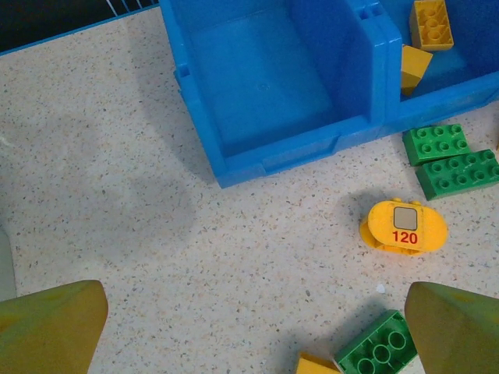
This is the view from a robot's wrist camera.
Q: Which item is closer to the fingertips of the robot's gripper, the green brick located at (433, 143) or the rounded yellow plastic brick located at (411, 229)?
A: the rounded yellow plastic brick
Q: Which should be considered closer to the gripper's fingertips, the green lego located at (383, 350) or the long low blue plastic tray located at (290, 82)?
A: the green lego
